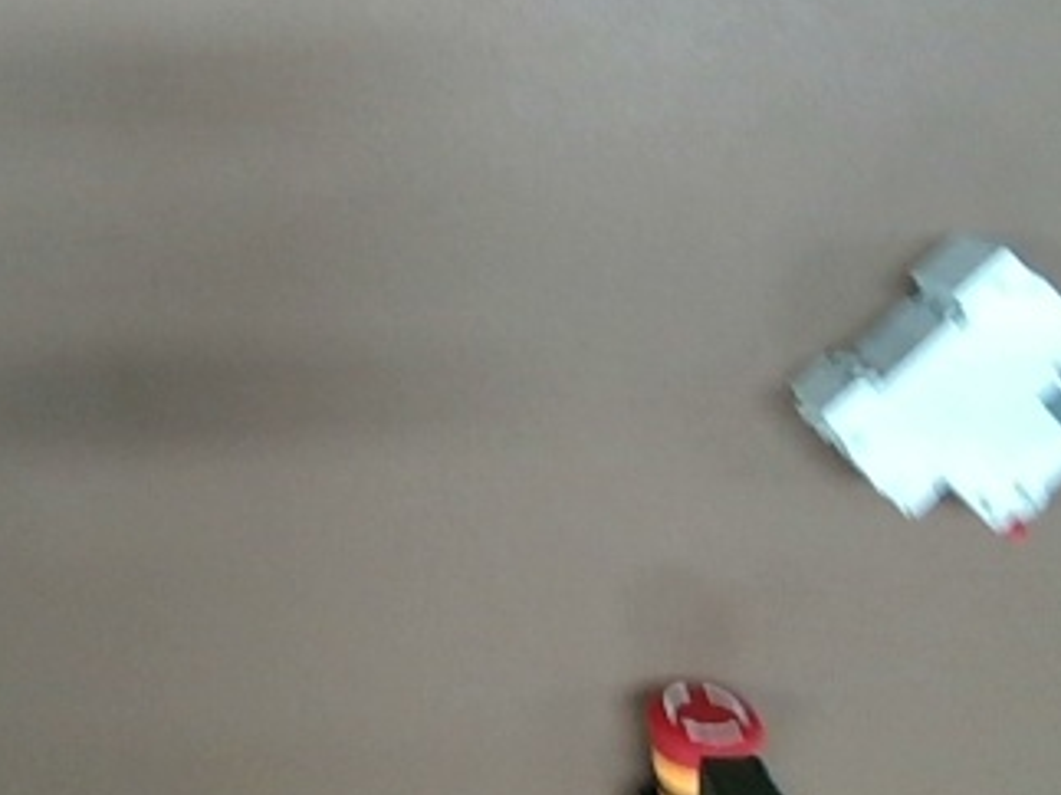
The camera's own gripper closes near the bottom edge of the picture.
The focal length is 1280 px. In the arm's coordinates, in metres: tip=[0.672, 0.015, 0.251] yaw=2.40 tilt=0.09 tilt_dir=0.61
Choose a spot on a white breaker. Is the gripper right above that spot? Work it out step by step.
White breaker: pixel (950, 399)
Going straight down, the gripper lands at: (381, 346)
Offset right in the image: about 0.172 m
Offset up in the image: about -0.011 m
Image right, in the arm's axes = (cos(yaw), sin(yaw)) = (cos(2.40), sin(2.40)) = (-0.737, 0.675)
Image up, in the arm's axes = (-sin(yaw), cos(yaw)) = (-0.675, -0.737)
Move = offset right * image right + offset up * image up = 0.172 * (-0.737, 0.675) + (-0.011) * (-0.675, -0.737) = (-0.119, 0.124) m
New position = tip + move = (0.672, 0.015) + (-0.119, 0.124) = (0.553, 0.139) m
Length of the move = sqrt((-0.119)^2 + 0.124^2) = 0.172 m
Lined up (within 0.02 m)? 0.172 >= 0.02, so no
